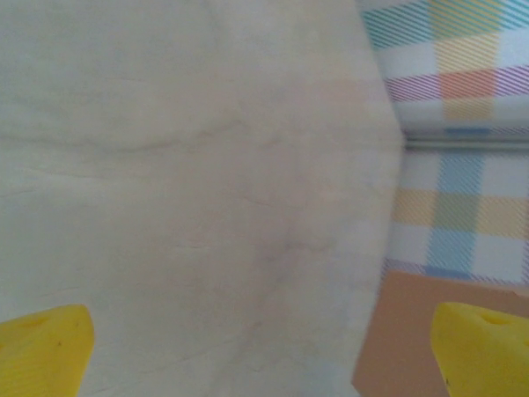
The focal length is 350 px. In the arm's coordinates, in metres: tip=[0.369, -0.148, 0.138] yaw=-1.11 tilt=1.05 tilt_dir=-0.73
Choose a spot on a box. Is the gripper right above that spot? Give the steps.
Box: pixel (397, 370)
Spot straight below the gripper: (34, 253)
Offset right in the picture ~ 0.193 m
Offset up in the picture ~ -0.127 m
Picture right, in the arm's axes = (cos(yaw), sin(yaw)) = (cos(-1.11), sin(-1.11)) = (0.445, -0.896)
Picture up, in the arm's axes = (-sin(yaw), cos(yaw)) = (0.896, 0.445)
Move = offset right * picture right + offset up * picture up = 0.193 * (0.445, -0.896) + (-0.127) * (0.896, 0.445) = (-0.028, -0.229) m
New position = tip + move = (0.369, -0.148) + (-0.028, -0.229) = (0.341, -0.377) m
Length of the move = sqrt((-0.028)**2 + (-0.229)**2) = 0.231 m
Lined up (within 0.02 m)? 0.231 >= 0.02, so no
